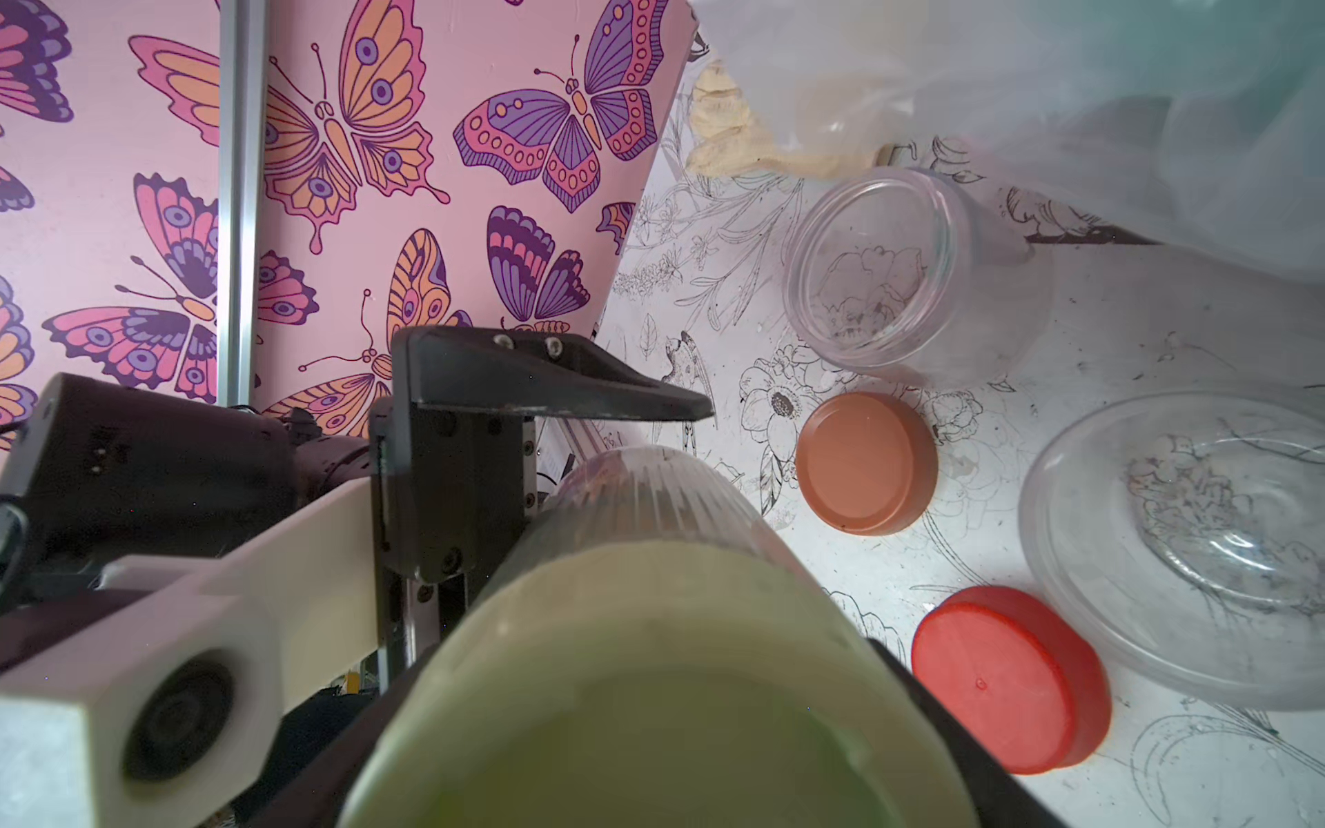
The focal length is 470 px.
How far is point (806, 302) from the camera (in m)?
0.226
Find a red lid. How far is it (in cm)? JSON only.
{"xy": [1014, 674], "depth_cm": 20.2}
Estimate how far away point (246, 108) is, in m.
0.429
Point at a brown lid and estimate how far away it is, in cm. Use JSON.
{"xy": [867, 455], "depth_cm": 27.8}
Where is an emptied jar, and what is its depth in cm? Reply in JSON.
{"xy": [918, 291], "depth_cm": 18.3}
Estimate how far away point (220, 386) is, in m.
0.531
